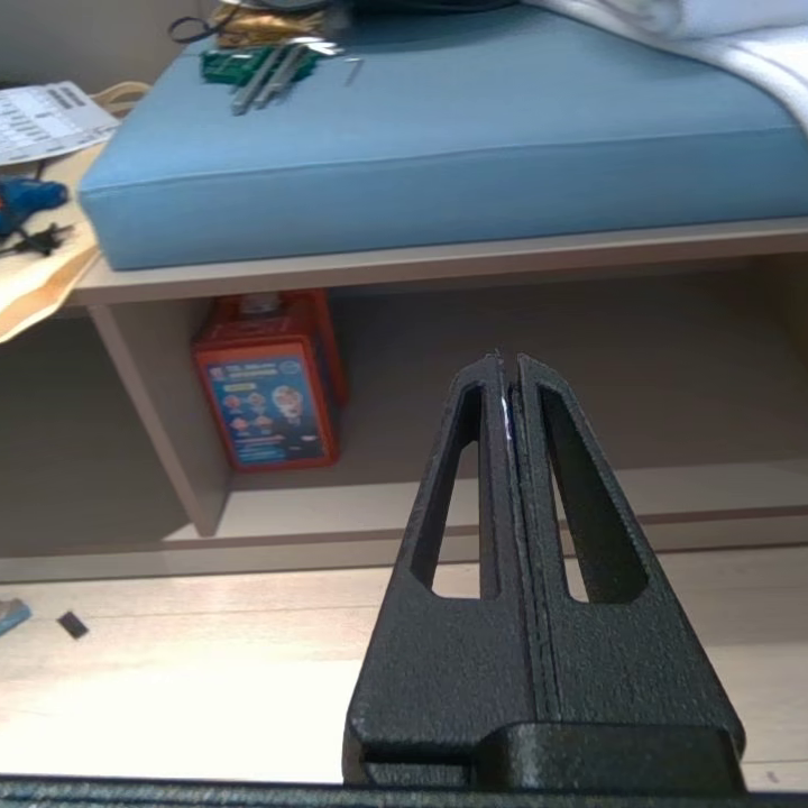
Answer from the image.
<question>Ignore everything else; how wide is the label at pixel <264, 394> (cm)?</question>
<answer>11.7 centimeters.</answer>
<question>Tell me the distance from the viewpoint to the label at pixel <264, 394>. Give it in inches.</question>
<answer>33.7 inches.</answer>
